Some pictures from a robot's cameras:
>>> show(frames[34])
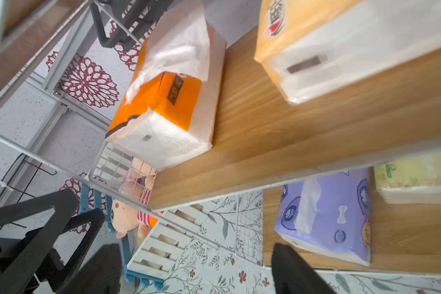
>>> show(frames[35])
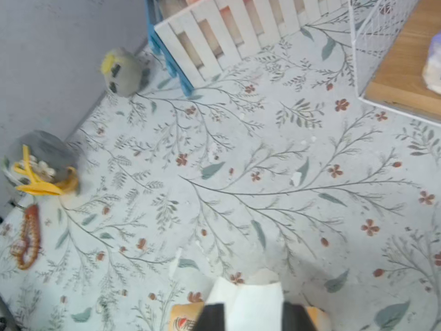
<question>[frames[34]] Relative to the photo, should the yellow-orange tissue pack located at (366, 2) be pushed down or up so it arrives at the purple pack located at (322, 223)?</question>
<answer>down</answer>
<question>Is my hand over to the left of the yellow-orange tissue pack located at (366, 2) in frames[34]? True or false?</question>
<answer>true</answer>
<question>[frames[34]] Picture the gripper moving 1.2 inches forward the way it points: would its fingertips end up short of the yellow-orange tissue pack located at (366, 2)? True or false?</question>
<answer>true</answer>
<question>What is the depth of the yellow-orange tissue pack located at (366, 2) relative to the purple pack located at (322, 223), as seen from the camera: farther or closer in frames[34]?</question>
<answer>closer</answer>
